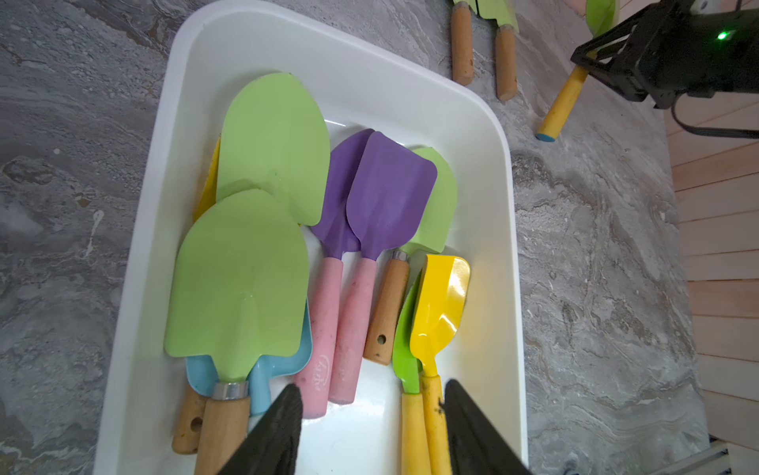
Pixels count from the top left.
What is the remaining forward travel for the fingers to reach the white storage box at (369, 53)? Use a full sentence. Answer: Looking down the gripper's axis, the fingertips are behind the white storage box at (369, 53) by 15.9 cm.
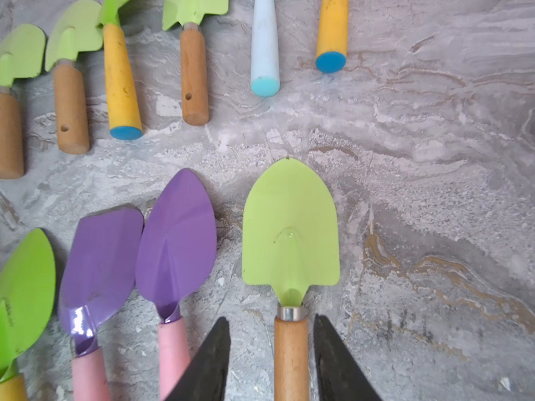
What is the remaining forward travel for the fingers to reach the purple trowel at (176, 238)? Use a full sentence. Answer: Looking down the gripper's axis, the fingertips are behind the purple trowel at (176, 238) by 8.0 cm.
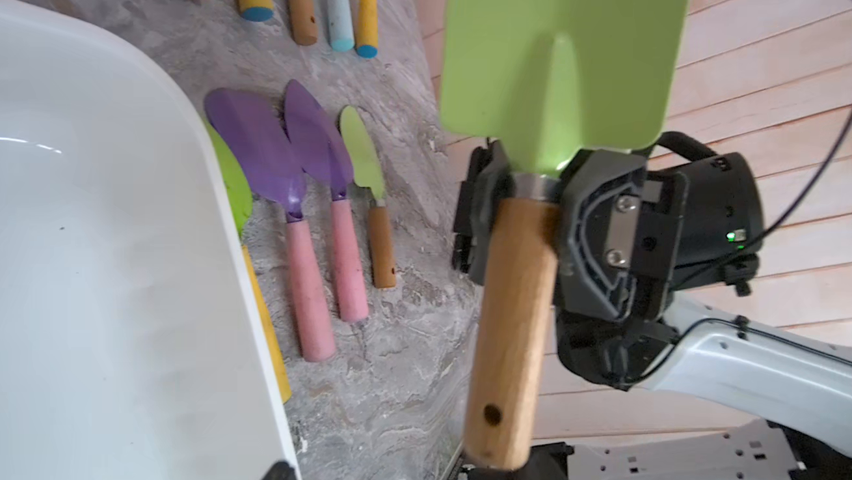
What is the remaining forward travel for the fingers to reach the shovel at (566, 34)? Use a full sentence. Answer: Looking down the gripper's axis, the fingertips are behind the shovel at (566, 34) by 8.4 cm.
